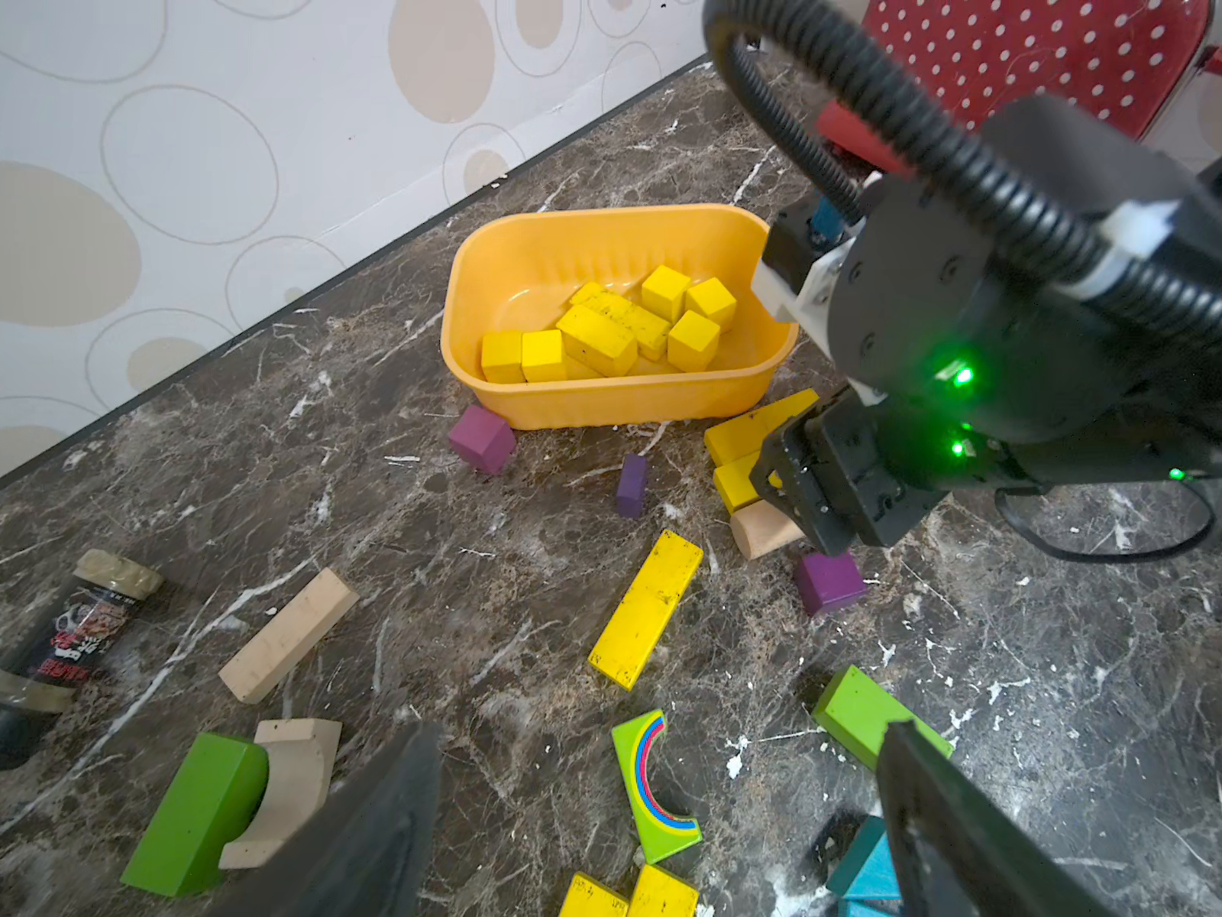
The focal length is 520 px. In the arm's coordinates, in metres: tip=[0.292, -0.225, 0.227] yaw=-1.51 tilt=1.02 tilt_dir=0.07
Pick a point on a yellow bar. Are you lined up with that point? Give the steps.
Yellow bar: pixel (641, 616)
Spot straight below the gripper: (666, 777)
Gap right in the image ≈ -0.013 m
Gap up in the image ≈ 0.078 m
Image right, in the arm's axes = (cos(yaw), sin(yaw)) = (cos(-1.51), sin(-1.51)) = (0.061, -0.998)
Image up, in the arm's axes = (-sin(yaw), cos(yaw)) = (0.998, 0.061)
Move = gap right × image right + gap up × image up = -0.013 × (0.061, -0.998) + 0.078 × (0.998, 0.061) = (0.077, 0.018) m
New position = tip + move = (0.292, -0.225) + (0.077, 0.018) = (0.369, -0.207) m
Distance to move = √(0.077² + 0.018²) = 0.079 m
Lined up (within 0.02 m)? 0.079 ≥ 0.02, so no
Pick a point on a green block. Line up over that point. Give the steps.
Green block: pixel (214, 797)
Spot straight below the gripper: (666, 777)
Gap right in the image ≈ -0.223 m
Gap up in the image ≈ -0.007 m
Image right, in the arm's axes = (cos(yaw), sin(yaw)) = (cos(-1.51), sin(-1.51)) = (0.061, -0.998)
Image up, in the arm's axes = (-sin(yaw), cos(yaw)) = (0.998, 0.061)
Move = gap right × image right + gap up × image up = -0.223 × (0.061, -0.998) + (-0.007) × (0.998, 0.061) = (-0.021, 0.222) m
New position = tip + move = (0.292, -0.225) + (-0.021, 0.222) = (0.271, -0.003) m
Distance to move = √((-0.021)² + 0.222²) = 0.223 m
Lined up before the move (within 0.02 m)? 0.223 ≥ 0.02, so no
